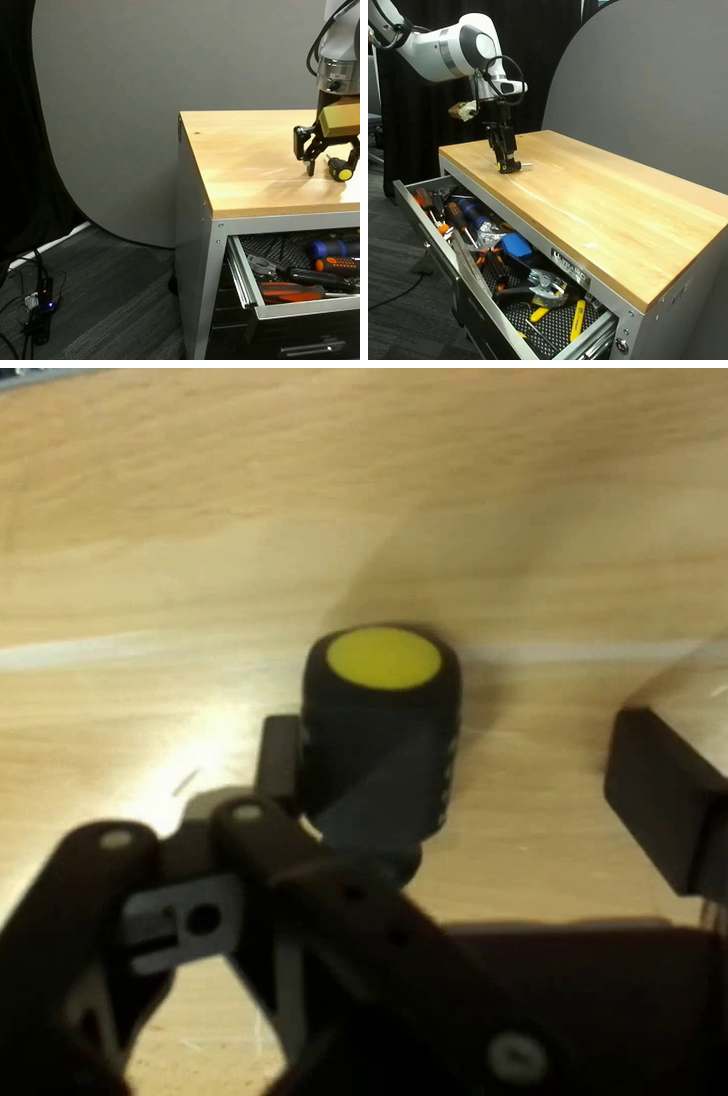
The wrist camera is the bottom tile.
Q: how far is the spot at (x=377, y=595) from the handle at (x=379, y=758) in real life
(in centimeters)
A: ~4.4 cm
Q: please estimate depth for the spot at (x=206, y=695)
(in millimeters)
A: ~190 mm
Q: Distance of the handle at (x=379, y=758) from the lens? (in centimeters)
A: ~14.8 cm
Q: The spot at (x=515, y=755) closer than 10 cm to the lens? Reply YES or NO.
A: NO
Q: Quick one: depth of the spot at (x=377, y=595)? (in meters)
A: ~0.172 m
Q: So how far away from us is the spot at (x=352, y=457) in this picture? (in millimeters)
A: ~161 mm
